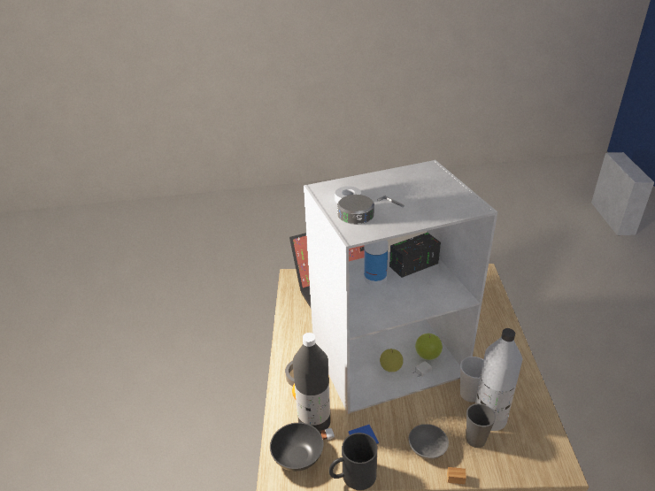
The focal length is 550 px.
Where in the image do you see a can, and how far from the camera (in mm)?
[355,209], 1238 mm

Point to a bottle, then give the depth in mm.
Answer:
(375, 263), 1459 mm

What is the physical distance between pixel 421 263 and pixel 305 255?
49.7 cm

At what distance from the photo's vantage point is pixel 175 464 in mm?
2438

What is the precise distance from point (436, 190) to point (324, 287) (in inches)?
14.94

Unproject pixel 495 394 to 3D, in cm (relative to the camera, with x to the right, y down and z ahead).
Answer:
(41.5, 36.8, 135.8)

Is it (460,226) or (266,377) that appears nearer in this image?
(460,226)

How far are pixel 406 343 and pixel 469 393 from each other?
26.9 centimetres

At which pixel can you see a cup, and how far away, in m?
[467, 381], 1.466 m

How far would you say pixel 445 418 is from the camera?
1.47 meters

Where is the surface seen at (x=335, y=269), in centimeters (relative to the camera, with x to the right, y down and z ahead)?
(2.0, 5.6, 129.2)

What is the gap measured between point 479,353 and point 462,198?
0.57m

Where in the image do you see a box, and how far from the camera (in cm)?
[414,254], 150.3 cm

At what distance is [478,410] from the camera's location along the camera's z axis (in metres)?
1.40

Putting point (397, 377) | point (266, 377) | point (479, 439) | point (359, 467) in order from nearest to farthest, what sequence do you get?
point (359, 467) → point (479, 439) → point (397, 377) → point (266, 377)

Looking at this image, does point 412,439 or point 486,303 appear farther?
point 486,303

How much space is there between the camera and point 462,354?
1.59 metres

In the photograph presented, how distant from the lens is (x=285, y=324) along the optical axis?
5.891 ft

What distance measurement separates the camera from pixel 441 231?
5.085ft

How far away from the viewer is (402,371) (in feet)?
5.27

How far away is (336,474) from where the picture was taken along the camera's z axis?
1.31 metres
